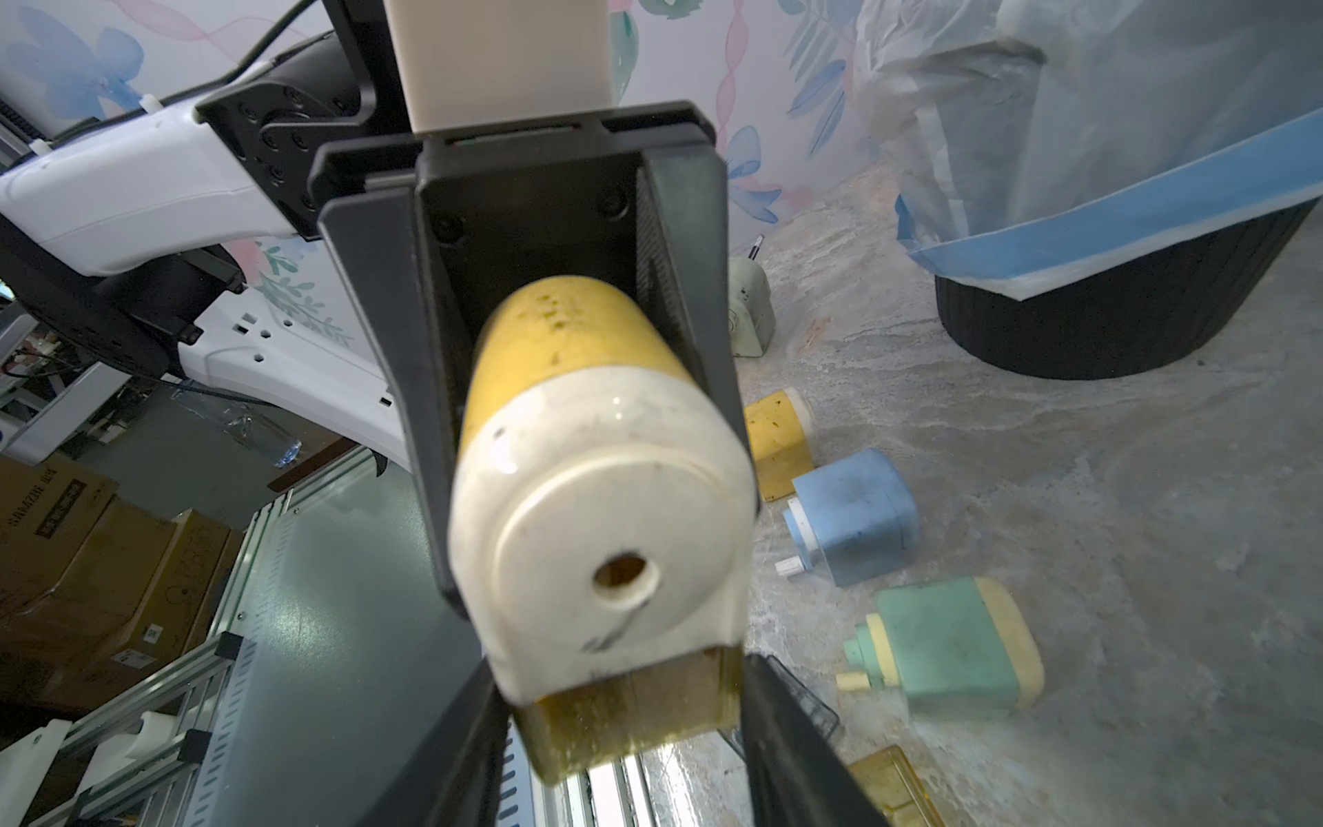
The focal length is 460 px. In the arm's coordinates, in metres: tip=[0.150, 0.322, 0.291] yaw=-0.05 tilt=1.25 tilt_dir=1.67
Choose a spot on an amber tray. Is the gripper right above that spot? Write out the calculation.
Amber tray: pixel (630, 723)
Where the gripper would land: (635, 678)
Offset right in the image ≈ -0.001 m
Offset up in the image ≈ -0.007 m
Image right, in the arm's axes = (cos(yaw), sin(yaw)) = (cos(-0.05), sin(-0.05)) = (0.999, -0.050)
Image up, in the arm's axes = (-sin(yaw), cos(yaw)) = (0.050, 0.999)
Move = offset right * image right + offset up * image up = -0.001 * (0.999, -0.050) + (-0.007) * (0.050, 0.999) = (-0.001, -0.007) m
New position = tip + move = (0.150, 0.322) + (-0.001, -0.007) = (0.149, 0.315) m
Distance to move = sqrt((-0.001)^2 + (-0.007)^2) = 0.007 m
Lined up (within 0.02 m)? 0.007 < 0.02, so yes
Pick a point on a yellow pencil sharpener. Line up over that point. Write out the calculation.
Yellow pencil sharpener: pixel (601, 501)
Where the gripper would land: (635, 678)
Offset right in the image ≈ 0.018 m (measured in the arm's xy plane; from this camera angle, the point appears left of the landing spot)
Offset up in the image ≈ 0.004 m
Image right, in the arm's axes = (cos(yaw), sin(yaw)) = (cos(-0.05), sin(-0.05)) = (0.999, -0.050)
Image up, in the arm's axes = (-sin(yaw), cos(yaw)) = (0.050, 0.999)
Move = offset right * image right + offset up * image up = 0.018 * (0.999, -0.050) + 0.004 * (0.050, 0.999) = (0.018, 0.003) m
New position = tip + move = (0.150, 0.322) + (0.018, 0.003) = (0.168, 0.325) m
Distance to move = sqrt(0.018^2 + 0.003^2) = 0.018 m
Lined up already (within 0.02 m)? 0.018 < 0.02, so yes
